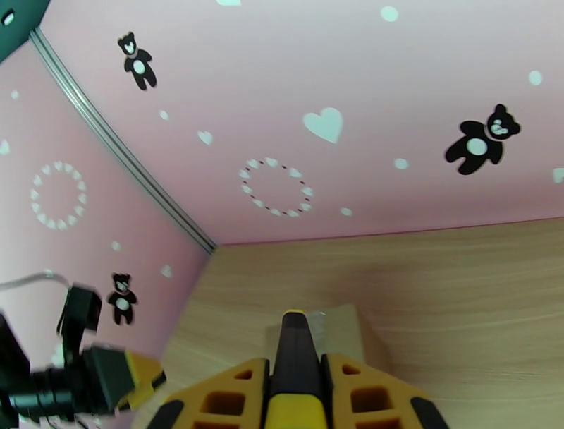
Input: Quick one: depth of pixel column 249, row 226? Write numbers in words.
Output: seven hundred eighty-seven millimetres
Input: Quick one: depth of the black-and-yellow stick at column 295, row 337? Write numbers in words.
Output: eighty-nine millimetres
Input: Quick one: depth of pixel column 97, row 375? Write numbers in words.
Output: one hundred eighty-nine millimetres
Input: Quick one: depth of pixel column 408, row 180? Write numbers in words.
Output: four hundred ninety millimetres
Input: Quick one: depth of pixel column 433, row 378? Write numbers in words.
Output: three hundred fifty-eight millimetres
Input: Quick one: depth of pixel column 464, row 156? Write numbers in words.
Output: four hundred three millimetres
